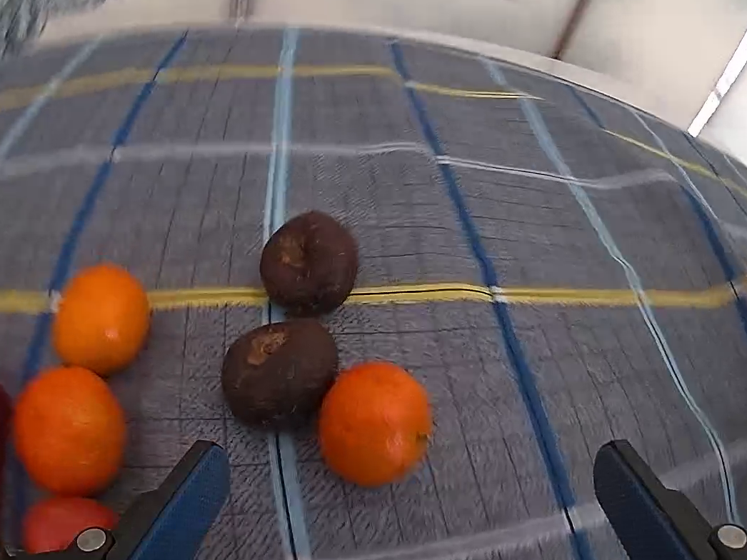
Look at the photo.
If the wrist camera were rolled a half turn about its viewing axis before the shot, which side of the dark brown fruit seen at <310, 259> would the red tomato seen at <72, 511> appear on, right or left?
right
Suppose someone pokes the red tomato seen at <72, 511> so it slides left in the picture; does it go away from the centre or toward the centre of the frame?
away from the centre
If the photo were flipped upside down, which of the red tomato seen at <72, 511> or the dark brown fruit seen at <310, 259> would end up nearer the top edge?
the red tomato
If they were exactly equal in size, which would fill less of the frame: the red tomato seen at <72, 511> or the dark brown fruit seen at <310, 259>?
the dark brown fruit
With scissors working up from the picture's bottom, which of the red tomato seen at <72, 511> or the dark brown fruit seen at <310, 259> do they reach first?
the red tomato
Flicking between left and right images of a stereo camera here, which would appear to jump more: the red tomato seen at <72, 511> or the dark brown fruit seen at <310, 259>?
the red tomato
